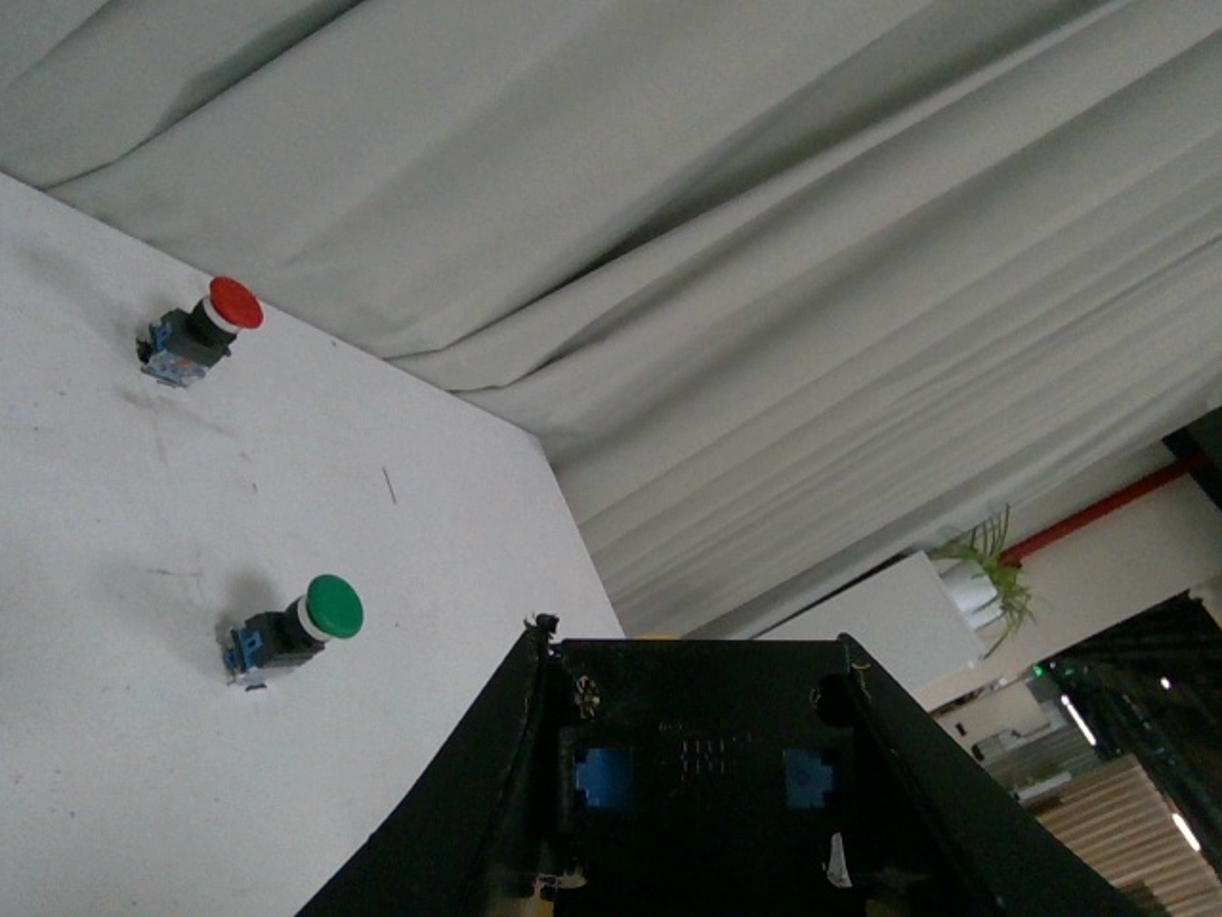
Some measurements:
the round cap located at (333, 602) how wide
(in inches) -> I'd put it at 1.2 inches.
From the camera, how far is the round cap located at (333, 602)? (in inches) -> That's 16.2 inches.
